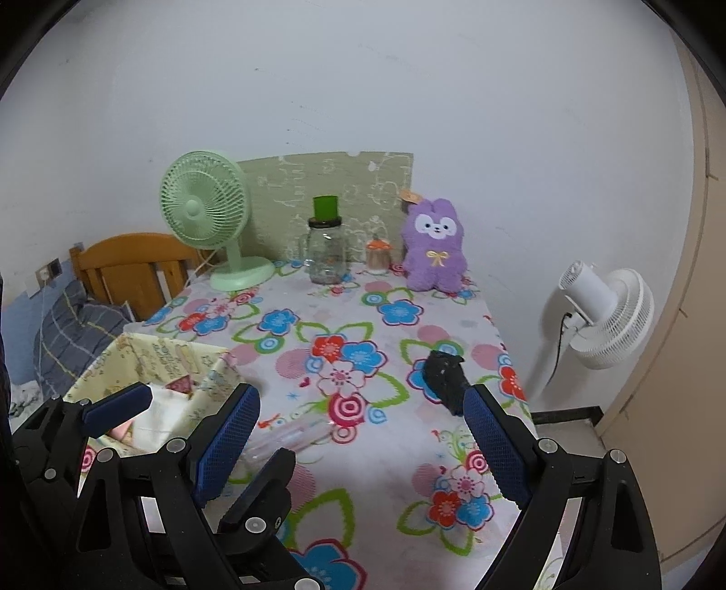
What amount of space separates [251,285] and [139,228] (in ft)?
1.937

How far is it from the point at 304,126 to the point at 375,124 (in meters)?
0.172

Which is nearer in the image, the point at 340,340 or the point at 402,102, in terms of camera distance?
the point at 340,340

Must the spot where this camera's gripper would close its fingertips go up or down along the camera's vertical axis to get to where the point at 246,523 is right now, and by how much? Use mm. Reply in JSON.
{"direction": "down", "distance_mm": 30}

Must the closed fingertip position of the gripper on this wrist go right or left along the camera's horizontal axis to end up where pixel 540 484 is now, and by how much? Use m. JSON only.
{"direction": "right", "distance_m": 0.047}

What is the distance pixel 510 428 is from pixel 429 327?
396 mm

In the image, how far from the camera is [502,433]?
7.9 cm

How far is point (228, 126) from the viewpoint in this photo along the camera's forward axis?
0.561 m

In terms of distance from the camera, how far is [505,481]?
7.0 cm

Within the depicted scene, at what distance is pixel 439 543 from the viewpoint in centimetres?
17.8

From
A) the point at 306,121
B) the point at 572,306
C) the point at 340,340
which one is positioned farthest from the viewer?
the point at 572,306

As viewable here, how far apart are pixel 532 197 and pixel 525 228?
0.087 m

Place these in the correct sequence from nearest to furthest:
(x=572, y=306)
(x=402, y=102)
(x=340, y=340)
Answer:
(x=340, y=340)
(x=402, y=102)
(x=572, y=306)

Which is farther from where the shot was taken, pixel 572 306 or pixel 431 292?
pixel 572 306

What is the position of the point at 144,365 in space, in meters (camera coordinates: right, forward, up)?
(-0.309, 0.305, -0.078)

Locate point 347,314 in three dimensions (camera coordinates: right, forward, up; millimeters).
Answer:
(-24, 509, -6)

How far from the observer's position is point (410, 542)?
183mm

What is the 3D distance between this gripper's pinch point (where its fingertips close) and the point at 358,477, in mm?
177

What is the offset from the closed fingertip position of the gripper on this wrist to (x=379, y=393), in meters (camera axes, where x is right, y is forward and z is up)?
(0.023, 0.217, -0.069)

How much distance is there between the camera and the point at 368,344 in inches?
17.02

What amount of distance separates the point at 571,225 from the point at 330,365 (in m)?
0.730

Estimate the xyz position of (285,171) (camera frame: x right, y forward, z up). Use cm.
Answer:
(-18.9, 62.4, 35.1)

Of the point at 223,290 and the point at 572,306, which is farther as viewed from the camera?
the point at 572,306

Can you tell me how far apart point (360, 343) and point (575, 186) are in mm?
698

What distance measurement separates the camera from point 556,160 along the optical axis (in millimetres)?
508

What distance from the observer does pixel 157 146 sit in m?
0.581

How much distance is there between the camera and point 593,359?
500 millimetres
